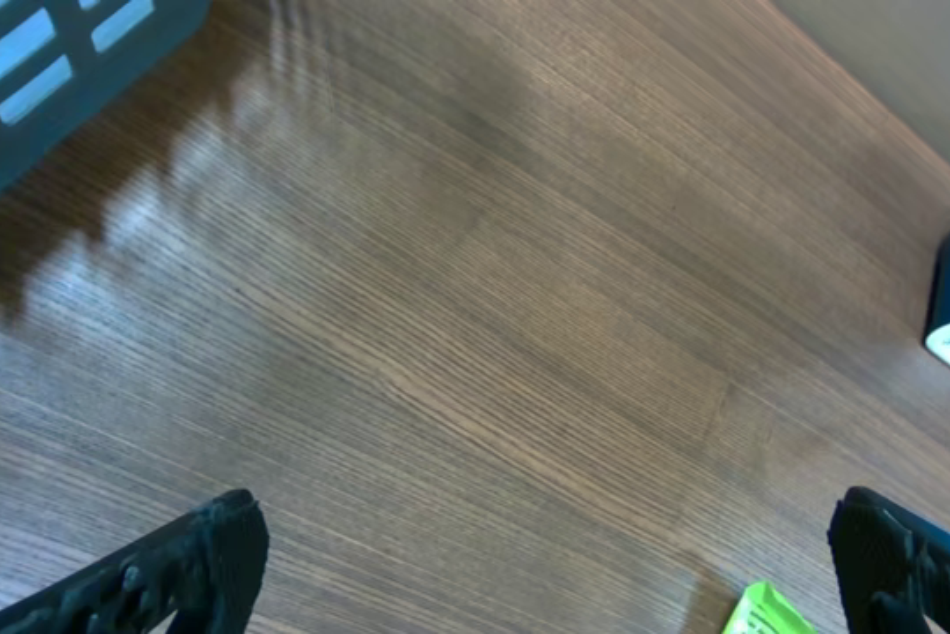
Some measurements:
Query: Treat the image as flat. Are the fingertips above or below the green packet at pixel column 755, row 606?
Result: In the image, the fingertips are above the green packet at pixel column 755, row 606.
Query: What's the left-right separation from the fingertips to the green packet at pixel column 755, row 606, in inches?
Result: Probably 3.9 inches right.
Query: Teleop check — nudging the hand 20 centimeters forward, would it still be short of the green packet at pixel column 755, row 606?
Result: nope
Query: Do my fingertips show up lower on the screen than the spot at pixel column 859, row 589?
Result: Nope.
